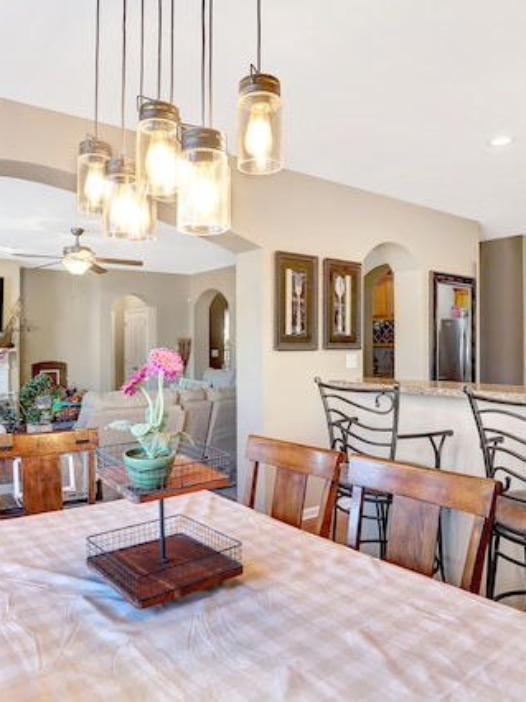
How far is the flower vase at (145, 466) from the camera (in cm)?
129.4
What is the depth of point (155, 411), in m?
1.373
